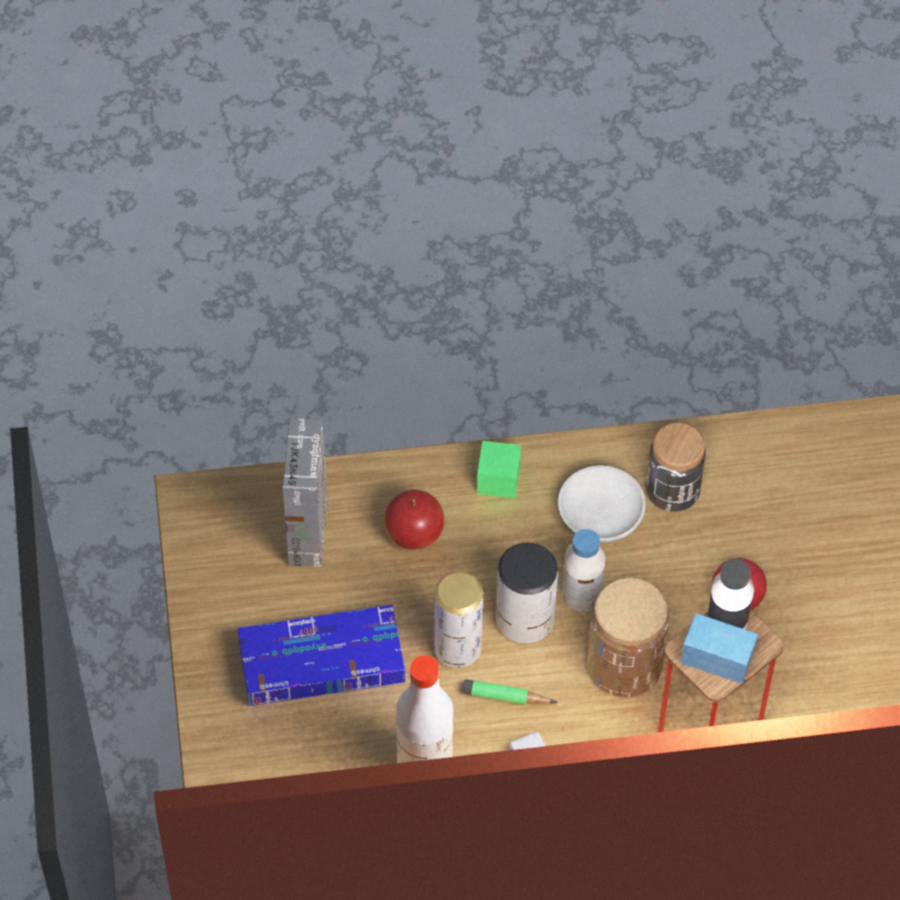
Prompt: Which would the camera see as farther away: the spot at pixel <870, 281> or the block at <719, 648>?
Response: Of the spot at pixel <870, 281> and the block at <719, 648>, the one with the larger depth is the spot at pixel <870, 281>.

Prompt: What's the distance from my viewpoint to the spot at pixel <302, 634>?
Response: Along the camera's viewing axis, the spot at pixel <302, 634> is 3.35m out.

Prompt: Quick one: depth of the box at <321, 655>?
Response: Along the camera's viewing axis, the box at <321, 655> is 3.34m out.

Prompt: Between the spot at pixel <516, 431> and the spot at pixel <435, 536>, which is nearer the lens?
Response: In the depth comparison of the spot at pixel <435, 536> and the spot at pixel <516, 431>, the closer one is the spot at pixel <435, 536>.

Prompt: what is distance between the spot at pixel <302, 634> and the bottle at <583, 571>
Response: In the real scene, the spot at pixel <302, 634> and the bottle at <583, 571> are separated by 0.32m, point to point.

